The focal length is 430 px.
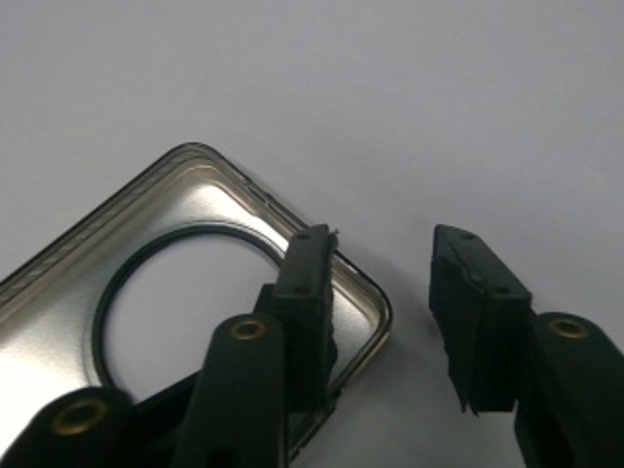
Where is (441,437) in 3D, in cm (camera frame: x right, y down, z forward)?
(3.1, 4.8, 9.8)

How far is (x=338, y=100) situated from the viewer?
14.4cm

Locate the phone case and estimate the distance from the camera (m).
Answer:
(59, 322), 0.118 m

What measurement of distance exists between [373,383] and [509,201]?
6.7cm

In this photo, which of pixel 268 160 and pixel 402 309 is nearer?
pixel 402 309

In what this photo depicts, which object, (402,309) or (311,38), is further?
(311,38)

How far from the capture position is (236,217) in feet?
0.415

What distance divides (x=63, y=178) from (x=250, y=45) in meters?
0.077

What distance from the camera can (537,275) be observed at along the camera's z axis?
4.48 inches

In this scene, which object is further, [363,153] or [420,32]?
[420,32]

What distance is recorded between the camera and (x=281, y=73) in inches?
5.91

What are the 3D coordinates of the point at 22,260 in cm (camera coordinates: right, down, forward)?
(-8.2, 0.7, 12.6)

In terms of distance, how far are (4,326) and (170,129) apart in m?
0.073

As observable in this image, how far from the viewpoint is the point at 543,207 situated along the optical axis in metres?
0.122

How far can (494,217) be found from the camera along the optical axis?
12.2cm

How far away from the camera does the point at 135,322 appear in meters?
0.116

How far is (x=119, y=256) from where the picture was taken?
0.124 meters

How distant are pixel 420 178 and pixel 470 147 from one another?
0.021 metres
